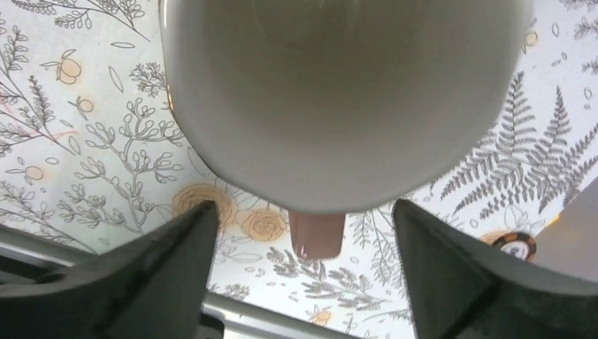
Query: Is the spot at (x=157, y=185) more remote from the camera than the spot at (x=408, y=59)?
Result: yes
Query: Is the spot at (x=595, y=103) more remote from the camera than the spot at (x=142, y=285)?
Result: yes
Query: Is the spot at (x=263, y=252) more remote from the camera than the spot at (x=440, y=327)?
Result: yes
